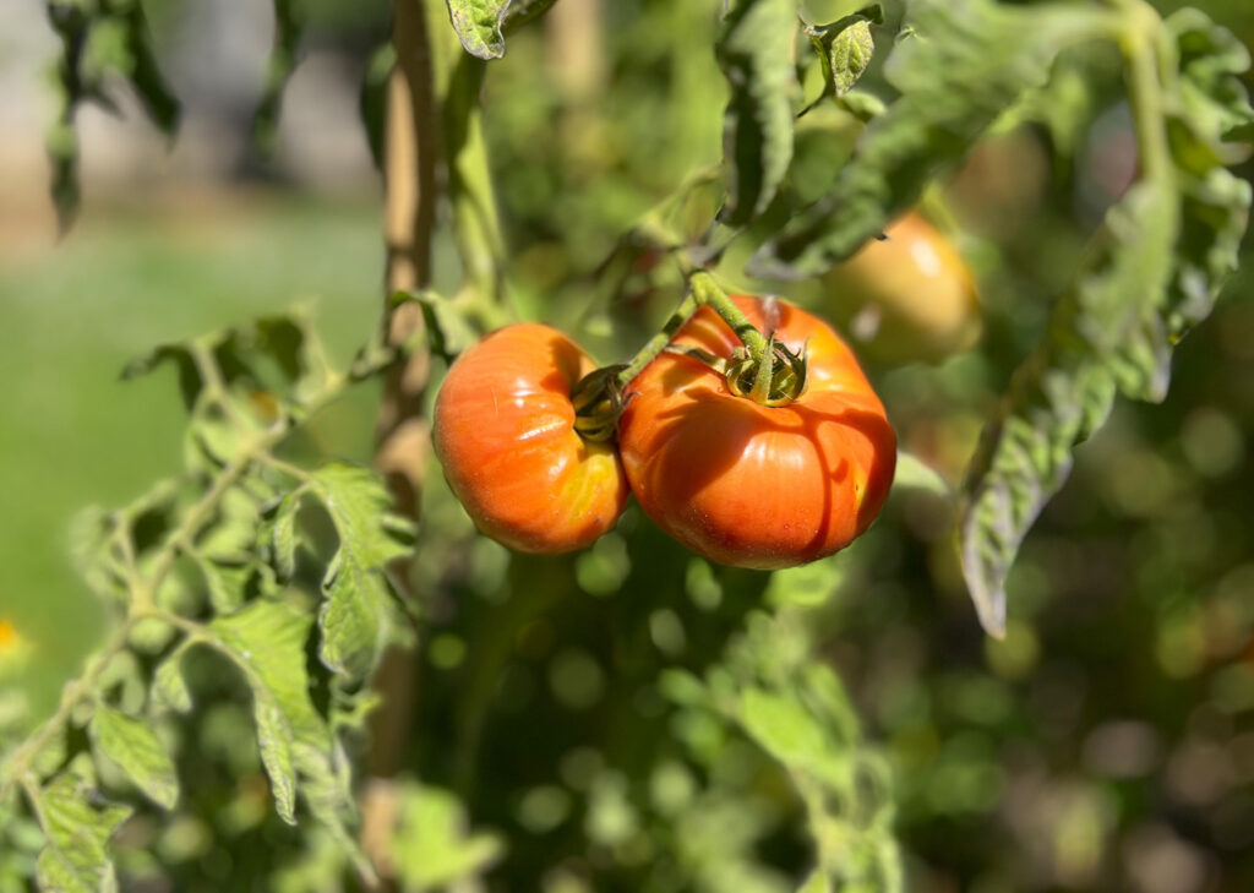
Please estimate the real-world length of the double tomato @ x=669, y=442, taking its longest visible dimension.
5.0 in

